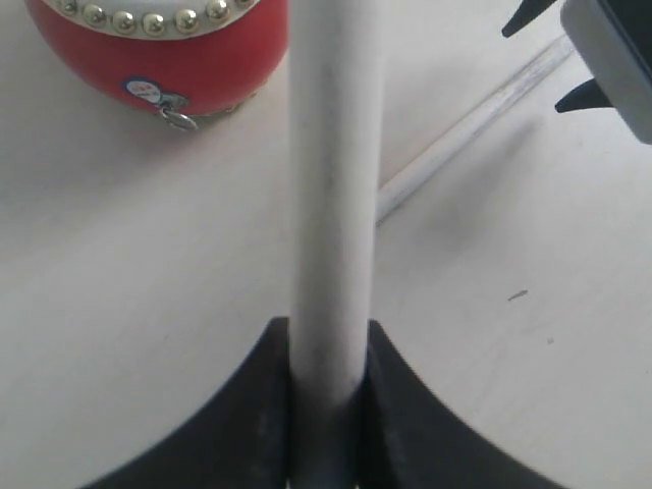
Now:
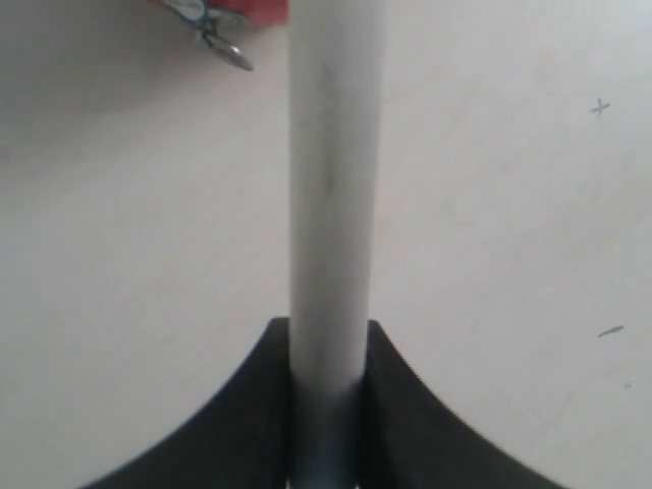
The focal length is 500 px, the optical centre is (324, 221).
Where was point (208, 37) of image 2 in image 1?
[166, 112]
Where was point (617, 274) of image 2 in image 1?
[507, 248]
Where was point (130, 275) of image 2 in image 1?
[138, 291]
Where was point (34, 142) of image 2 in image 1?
[72, 209]
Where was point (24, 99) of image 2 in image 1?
[67, 183]
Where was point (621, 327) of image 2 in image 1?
[526, 291]
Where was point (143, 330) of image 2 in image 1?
[149, 331]
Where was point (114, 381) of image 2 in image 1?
[130, 374]
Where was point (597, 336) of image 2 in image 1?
[507, 300]
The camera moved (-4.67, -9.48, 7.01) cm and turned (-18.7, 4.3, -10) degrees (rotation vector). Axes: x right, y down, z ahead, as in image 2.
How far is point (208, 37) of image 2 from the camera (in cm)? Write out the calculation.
In image 1: (166, 112)
Lens distortion: small
With the camera's turn undone = (166, 112) rotated by (18.7, -4.3, 10) degrees = (137, -121)
Parallax in y = -121 - 37 = -158 px
Pixels from centre = -121 - 221 = -342 px
Depth = (focal length × move down - pixels from centre × move ahead) / parallax = (500 × (-9.48) - (-342) × 7.01) / (-158) = (-4740 - (-2397.42)) / (-158) = -2342.58 / (-158) = 14.8 cm
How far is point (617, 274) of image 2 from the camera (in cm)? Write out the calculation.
In image 1: (507, 248)
Lens distortion: small
With the camera's turn undone = (507, 248) rotated by (18.7, -4.3, 10) degrees = (476, 112)
Parallax in y = 112 - 274 = -162 px
Pixels from centre = 112 - 221 = -109 px
Depth = (focal length × move down - pixels from centre × move ahead) / parallax = (500 × (-9.48) - (-109) × 7.01) / (-162) = (-4740 - (-764.09)) / (-162) = -3975.91 / (-162) = 24.5 cm
